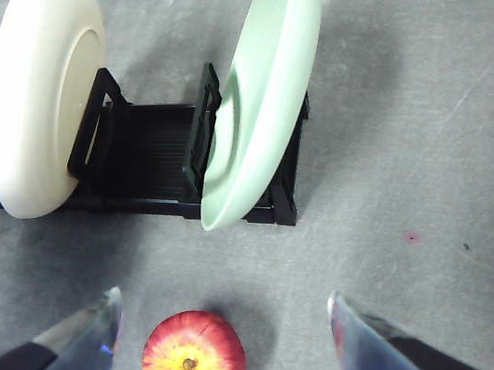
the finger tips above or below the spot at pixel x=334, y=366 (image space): Above.
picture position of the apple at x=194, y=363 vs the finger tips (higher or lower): Lower.
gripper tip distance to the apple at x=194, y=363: 16 centimetres.
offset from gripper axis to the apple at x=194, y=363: Left 2 centimetres, down 12 centimetres.
